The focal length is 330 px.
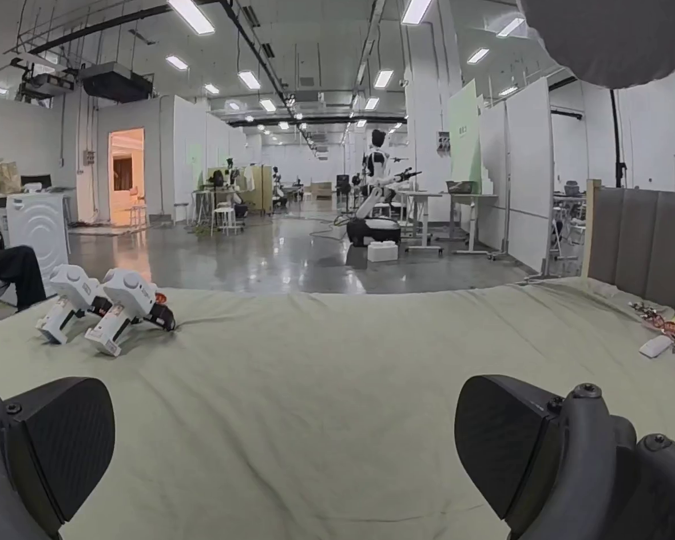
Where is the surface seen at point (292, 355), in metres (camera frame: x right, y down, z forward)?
(-0.091, 0.181, 0.667)

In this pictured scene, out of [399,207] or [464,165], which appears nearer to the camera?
[464,165]

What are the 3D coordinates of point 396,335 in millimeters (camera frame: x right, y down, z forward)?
(142, 159, 773)

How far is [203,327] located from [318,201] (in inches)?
249.59

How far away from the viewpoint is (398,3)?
4914 millimetres

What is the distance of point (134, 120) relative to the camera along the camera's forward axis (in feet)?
18.558

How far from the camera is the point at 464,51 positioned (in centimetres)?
571.4

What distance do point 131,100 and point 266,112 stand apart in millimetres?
3255

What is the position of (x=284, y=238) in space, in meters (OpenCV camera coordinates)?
(-0.798, -0.463, 4.796)

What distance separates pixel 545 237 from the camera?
8.258ft

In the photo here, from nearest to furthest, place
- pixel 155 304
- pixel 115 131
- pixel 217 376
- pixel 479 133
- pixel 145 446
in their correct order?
1. pixel 145 446
2. pixel 217 376
3. pixel 155 304
4. pixel 479 133
5. pixel 115 131

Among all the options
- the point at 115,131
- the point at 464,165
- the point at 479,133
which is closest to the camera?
the point at 479,133

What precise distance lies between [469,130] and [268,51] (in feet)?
17.932

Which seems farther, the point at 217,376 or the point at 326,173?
the point at 326,173

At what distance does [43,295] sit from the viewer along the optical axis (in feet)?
4.016

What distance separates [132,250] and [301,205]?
3822 millimetres

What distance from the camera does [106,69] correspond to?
167.06 inches

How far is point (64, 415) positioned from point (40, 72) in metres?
8.008

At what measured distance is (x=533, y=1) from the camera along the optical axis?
793 millimetres

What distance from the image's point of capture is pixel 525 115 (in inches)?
102.31

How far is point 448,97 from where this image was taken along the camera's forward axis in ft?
17.418

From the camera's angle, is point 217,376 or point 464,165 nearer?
point 217,376

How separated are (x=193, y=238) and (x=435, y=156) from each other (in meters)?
4.489
